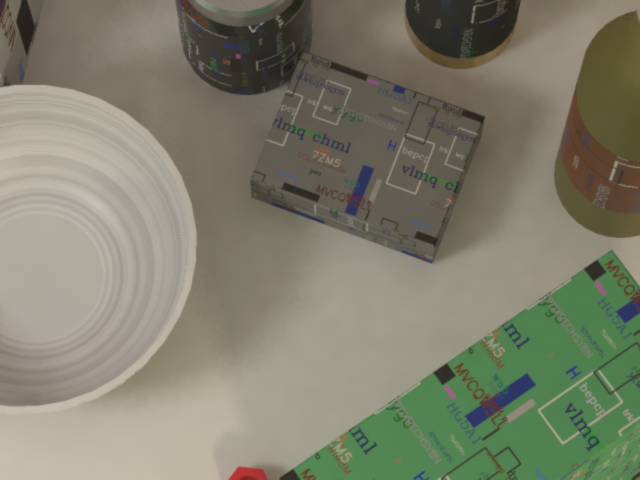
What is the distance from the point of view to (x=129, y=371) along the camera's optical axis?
1187 millimetres

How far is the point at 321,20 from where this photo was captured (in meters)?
1.29

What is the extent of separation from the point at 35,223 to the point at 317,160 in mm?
134

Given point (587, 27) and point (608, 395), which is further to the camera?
point (587, 27)

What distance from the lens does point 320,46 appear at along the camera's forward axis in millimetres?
1285

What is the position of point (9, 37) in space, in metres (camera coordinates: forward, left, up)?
(1.224, 0.138, 0.090)

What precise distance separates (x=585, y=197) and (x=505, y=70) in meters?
0.09

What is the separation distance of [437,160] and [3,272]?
0.670 feet

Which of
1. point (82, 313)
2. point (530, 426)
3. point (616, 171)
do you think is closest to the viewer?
point (530, 426)

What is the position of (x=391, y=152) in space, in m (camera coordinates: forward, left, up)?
(1.240, -0.032, 0.040)

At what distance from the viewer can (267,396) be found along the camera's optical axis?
1240mm

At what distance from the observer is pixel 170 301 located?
1.22 m

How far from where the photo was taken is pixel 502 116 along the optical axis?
4.186 ft

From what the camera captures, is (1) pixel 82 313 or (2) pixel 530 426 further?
(1) pixel 82 313

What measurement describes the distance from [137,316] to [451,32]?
0.19m

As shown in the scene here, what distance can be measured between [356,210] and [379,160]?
0.03 metres

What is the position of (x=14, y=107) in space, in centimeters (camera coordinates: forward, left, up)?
(123.3, 13.7, 6.0)

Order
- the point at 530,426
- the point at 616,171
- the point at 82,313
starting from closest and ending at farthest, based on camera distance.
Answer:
the point at 530,426 < the point at 616,171 < the point at 82,313

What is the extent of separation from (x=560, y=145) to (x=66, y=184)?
0.742 feet

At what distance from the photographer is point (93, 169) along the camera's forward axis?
125.2 cm

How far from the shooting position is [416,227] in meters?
1.23

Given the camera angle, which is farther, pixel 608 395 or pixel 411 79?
pixel 411 79

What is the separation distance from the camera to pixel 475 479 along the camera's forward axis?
1.02 meters
